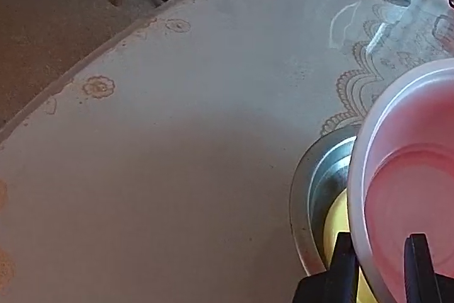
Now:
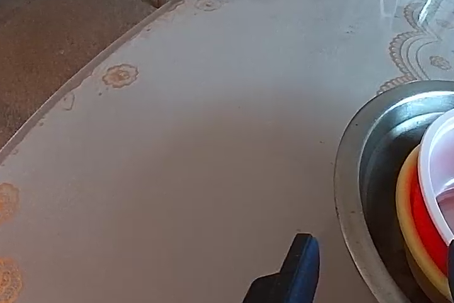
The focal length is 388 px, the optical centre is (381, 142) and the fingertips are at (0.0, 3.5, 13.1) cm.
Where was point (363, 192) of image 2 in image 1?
[310, 214]
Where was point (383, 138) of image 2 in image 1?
[328, 170]
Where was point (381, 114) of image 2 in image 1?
[328, 151]
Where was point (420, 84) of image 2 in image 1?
[361, 121]
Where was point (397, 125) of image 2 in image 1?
[339, 160]
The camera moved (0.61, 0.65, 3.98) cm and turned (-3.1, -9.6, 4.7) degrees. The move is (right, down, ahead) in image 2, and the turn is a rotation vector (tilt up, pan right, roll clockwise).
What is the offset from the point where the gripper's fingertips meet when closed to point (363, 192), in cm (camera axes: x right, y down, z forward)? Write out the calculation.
Match in image 1: (310, 214)
Lens distortion: too large to triangulate
Depth ≈ 15.0 cm
Right of the camera = (x − centre x) × depth ÷ focal length = (363 − 381) × 15.0 ÷ 388 = -0.7 cm
Down from the camera = (y − centre y) × depth ÷ focal length = (192 − 142) × 15.0 ÷ 388 = 1.9 cm
Offset = (right, down, depth) − fingertips = (-0.7, 1.9, 15.0) − (0.0, 3.5, 13.1) = (-0.7, -1.6, 1.9) cm
Between the fingers? no
